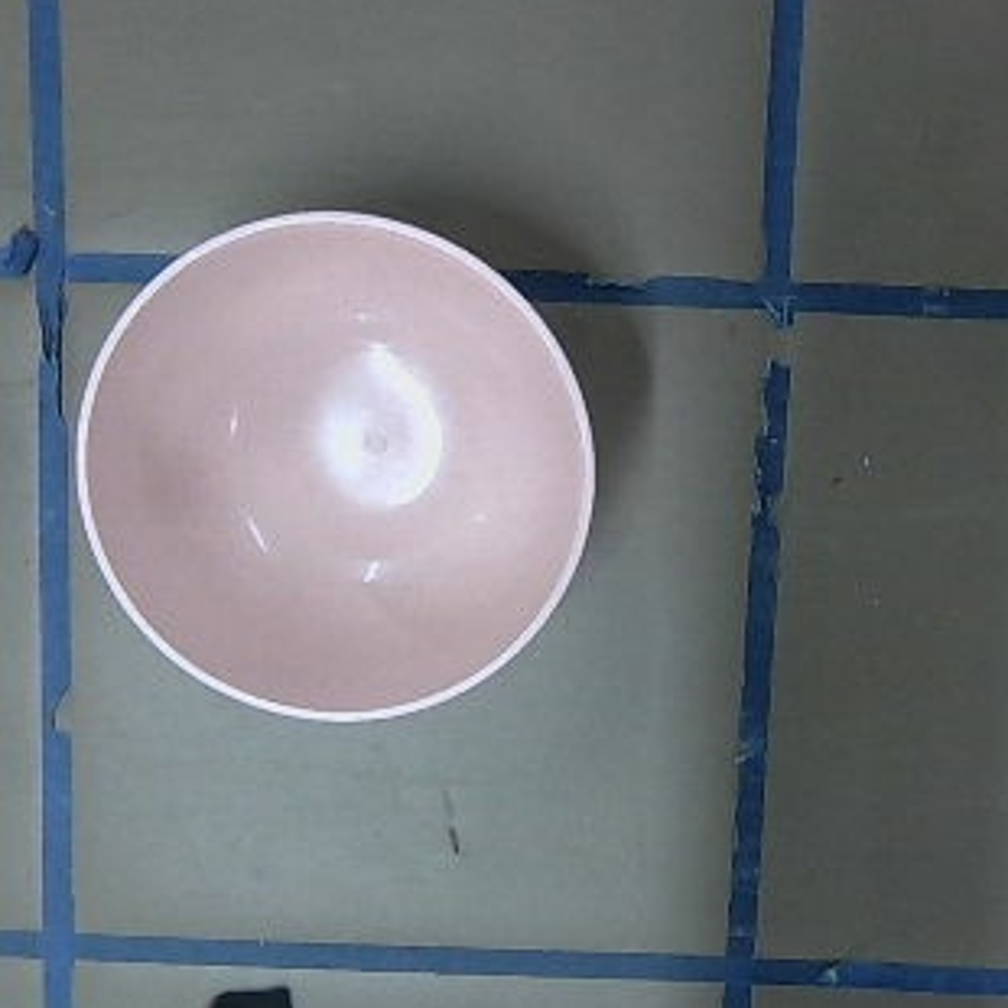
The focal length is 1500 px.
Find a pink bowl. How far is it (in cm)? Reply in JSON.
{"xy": [336, 437], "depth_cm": 49.6}
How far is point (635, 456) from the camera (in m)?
0.507
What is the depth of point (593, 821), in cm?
52.6
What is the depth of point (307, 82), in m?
0.487
